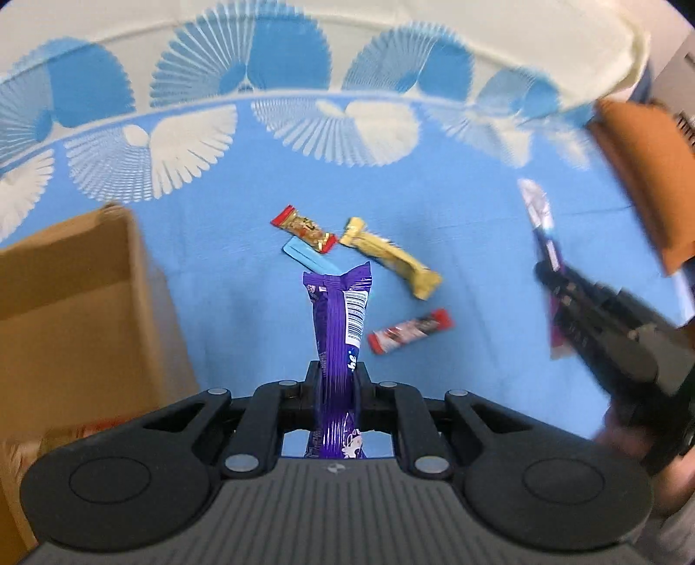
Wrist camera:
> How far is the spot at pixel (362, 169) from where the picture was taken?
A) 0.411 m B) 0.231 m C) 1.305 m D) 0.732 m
A
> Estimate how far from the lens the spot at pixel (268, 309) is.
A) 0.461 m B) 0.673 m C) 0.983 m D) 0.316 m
D
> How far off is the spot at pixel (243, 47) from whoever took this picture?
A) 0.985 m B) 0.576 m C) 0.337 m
C
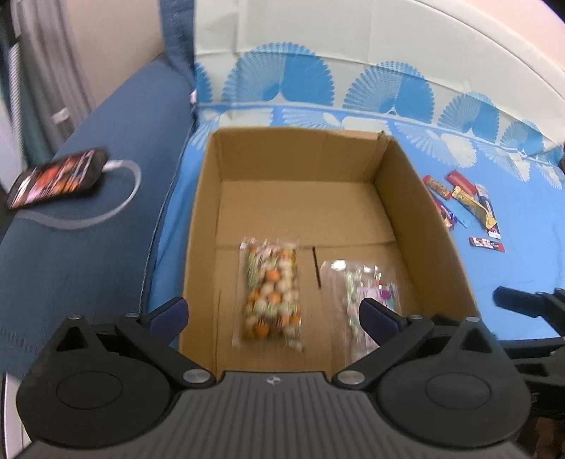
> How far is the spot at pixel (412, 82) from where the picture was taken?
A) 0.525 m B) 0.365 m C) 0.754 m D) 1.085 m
A
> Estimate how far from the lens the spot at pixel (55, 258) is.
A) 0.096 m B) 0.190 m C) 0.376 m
B
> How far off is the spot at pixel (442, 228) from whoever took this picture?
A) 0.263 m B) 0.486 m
A
